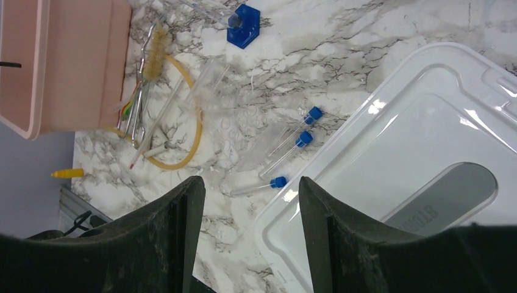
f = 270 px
If a laser dot intended for the lid at 417,161 fell on the blue cap at 277,183, would the dot be off to the right or left of where it should be? Return JSON.
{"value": "left"}

If a gripper meant to grasp the rightmost of the lid at 417,161 or the blue cap at 277,183 in the image slipped onto the other one, which did it end up grasping? Return JSON.
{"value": "the blue cap"}

